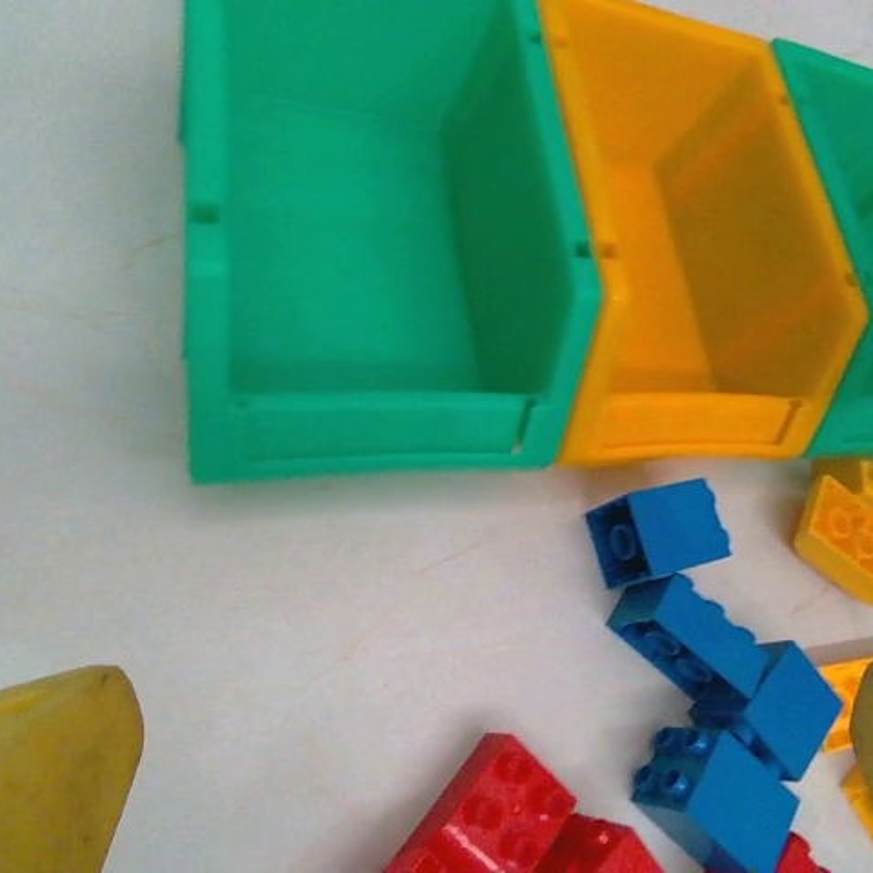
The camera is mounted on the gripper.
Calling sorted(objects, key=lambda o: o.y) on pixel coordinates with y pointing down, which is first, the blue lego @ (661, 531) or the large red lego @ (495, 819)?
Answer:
the blue lego
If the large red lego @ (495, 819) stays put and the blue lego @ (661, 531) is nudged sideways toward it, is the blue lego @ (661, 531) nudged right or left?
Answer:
left
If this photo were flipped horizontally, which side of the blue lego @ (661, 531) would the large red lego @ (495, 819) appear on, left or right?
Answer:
right
